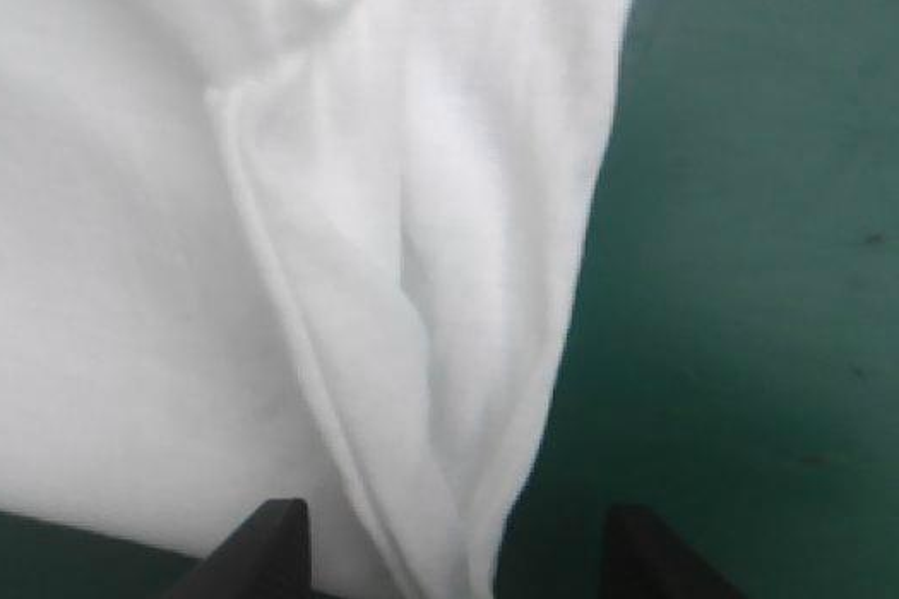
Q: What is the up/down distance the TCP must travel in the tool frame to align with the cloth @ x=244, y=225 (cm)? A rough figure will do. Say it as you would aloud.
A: Up five centimetres.
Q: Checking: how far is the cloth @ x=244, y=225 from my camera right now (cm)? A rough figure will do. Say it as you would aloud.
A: Twelve centimetres.
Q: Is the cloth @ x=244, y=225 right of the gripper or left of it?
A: Left.
